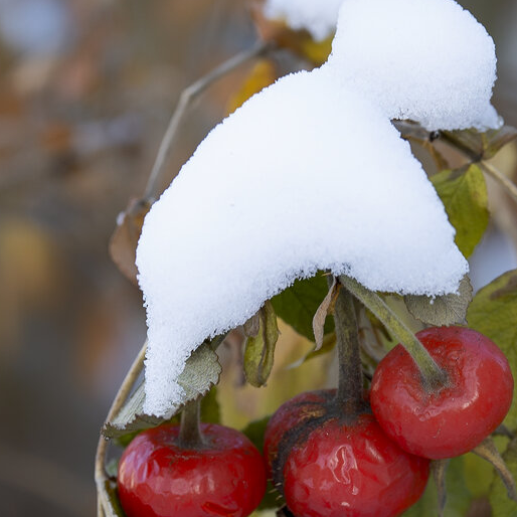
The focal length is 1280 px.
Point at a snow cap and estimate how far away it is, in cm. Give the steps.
Pixel: (284, 220)
Endpoints: (145, 299), (407, 148)
Apparent size = sqrt((407 - 145)^2 + (299 - 148)^2) = 302 px
True size ≈ 4.7 cm
Depth = focal length * true size / apparent size = 1280 * 4.7 / 302 = 19.9 cm
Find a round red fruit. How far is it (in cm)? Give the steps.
Pixel: (350, 476)
Endpoints: (284, 476), (426, 477)
Apparent size = sqrt((426 - 284)^2 + (477 - 476)^2) = 142 px
True size ≈ 2.3 cm
Depth = focal length * true size / apparent size = 1280 * 2.3 / 142 = 20.7 cm
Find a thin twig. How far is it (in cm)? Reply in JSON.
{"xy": [102, 473], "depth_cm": 21.7}
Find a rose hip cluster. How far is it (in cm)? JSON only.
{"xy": [316, 477], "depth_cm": 20.9}
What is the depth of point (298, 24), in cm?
29.9
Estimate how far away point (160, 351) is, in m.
0.201
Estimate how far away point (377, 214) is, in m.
0.197
